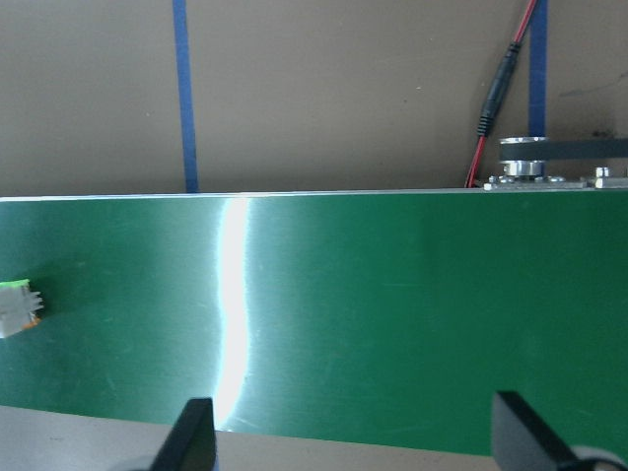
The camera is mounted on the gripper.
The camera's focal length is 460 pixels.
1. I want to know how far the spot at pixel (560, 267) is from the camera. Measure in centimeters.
23.4 centimeters
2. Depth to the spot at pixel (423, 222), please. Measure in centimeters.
24.7 centimeters
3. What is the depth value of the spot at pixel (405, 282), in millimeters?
255 millimeters
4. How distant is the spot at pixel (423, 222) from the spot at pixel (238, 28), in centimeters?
19.6 centimeters
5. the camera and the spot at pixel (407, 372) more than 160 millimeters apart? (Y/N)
Y
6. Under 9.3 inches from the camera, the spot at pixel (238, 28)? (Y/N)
N
